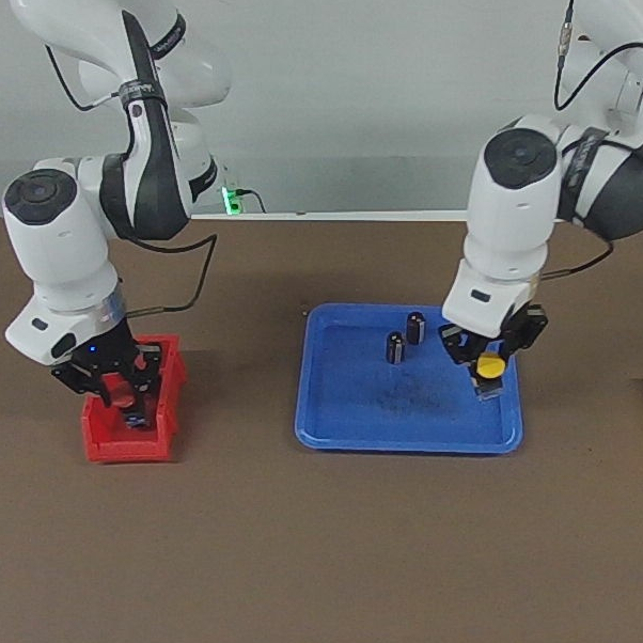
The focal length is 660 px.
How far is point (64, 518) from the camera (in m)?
0.898
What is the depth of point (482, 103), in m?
1.764
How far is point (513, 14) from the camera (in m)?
1.562
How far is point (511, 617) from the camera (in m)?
0.835
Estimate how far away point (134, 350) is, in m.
0.834
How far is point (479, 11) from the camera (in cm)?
155.3
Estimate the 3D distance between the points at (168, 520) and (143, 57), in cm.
58.7
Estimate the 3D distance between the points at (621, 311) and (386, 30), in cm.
94.2
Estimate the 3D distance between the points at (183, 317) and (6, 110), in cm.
107.1
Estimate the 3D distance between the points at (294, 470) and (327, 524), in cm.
9.5
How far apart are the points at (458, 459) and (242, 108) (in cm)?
123.0
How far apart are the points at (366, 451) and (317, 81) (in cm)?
111.9
